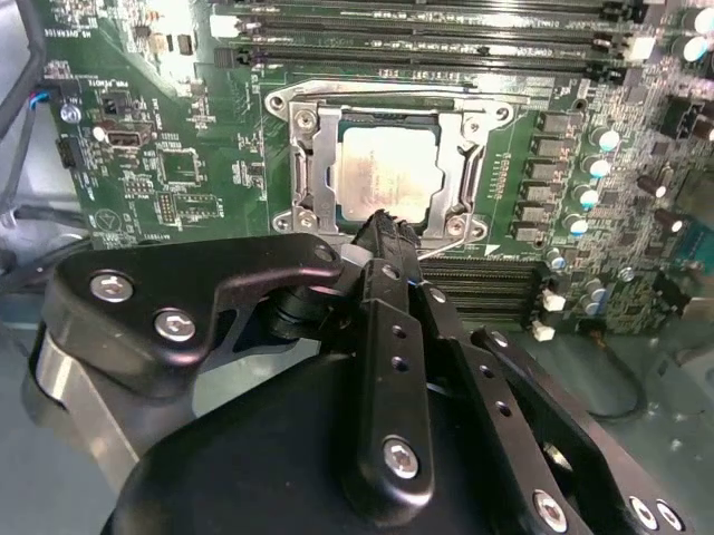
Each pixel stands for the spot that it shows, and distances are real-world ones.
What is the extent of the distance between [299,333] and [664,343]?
0.224 meters

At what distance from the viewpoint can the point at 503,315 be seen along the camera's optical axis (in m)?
0.238

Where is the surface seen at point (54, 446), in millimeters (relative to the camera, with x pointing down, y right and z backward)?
(74, -122, -178)

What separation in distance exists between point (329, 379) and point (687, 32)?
0.620 ft

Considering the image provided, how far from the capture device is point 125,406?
65 mm

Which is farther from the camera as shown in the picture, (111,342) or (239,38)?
(239,38)

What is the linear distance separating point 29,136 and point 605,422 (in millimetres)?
297

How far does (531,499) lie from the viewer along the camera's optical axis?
64 millimetres

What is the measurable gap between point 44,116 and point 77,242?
6.5 cm

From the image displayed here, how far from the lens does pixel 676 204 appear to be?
203 mm

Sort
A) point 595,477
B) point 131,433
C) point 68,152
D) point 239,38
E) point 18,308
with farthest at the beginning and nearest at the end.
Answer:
1. point 18,308
2. point 68,152
3. point 239,38
4. point 595,477
5. point 131,433

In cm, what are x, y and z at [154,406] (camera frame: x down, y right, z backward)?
(2.2, -3.1, -6.7)

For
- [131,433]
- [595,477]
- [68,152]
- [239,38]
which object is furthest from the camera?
[68,152]

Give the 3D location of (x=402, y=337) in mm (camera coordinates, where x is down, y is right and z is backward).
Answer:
(15, 10, -92)

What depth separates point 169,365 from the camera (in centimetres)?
6.5

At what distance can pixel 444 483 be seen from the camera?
6.9 cm

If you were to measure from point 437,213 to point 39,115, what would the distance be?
18.6 cm

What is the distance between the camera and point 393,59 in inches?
6.77

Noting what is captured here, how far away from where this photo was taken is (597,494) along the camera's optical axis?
8.3 centimetres

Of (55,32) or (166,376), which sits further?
(55,32)

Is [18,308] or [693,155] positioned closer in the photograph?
[693,155]

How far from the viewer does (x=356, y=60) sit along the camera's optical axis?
17.2cm

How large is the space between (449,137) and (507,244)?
0.066m
